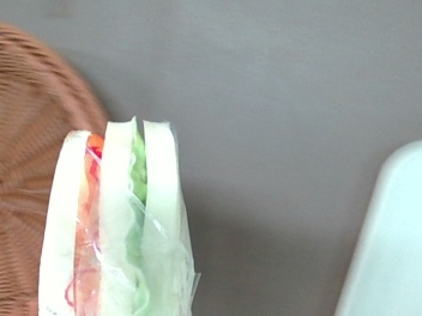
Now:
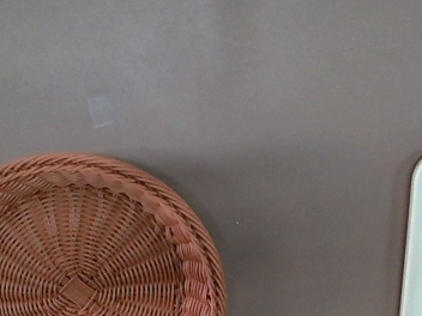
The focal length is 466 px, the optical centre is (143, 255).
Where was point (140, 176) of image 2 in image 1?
[61, 65]
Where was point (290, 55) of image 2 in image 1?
out of view
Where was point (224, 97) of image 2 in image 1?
[193, 18]
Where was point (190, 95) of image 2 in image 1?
[155, 5]
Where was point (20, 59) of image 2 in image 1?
out of view
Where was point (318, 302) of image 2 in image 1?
[240, 291]
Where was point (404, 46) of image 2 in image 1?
[415, 9]
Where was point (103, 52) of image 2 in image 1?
out of view
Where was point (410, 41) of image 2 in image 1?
out of view
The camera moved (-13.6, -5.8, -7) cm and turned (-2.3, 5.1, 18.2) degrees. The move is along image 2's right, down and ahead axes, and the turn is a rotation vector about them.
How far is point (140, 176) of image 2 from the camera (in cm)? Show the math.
Same point in image 1: (61, 65)
Lens distortion: small
With the camera's turn undone = (61, 65) rotated by (2.3, -5.1, -18.2) degrees = (-45, 81)
Shift in x = -45 - 140 = -185 px
Pixels from centre = -45 - 143 = -188 px
Depth = (focal length * move right - pixels from centre * move ahead) / shift = (466 * (-13.6) - (-188) * (-7)) / (-185) = (-6337.6 - 1316) / (-185) = -7653.6 / (-185) = 41.4 cm
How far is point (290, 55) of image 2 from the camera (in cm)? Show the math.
Same point in image 1: out of view, so can't triangulate
Estimated depth ~ 43.3 cm
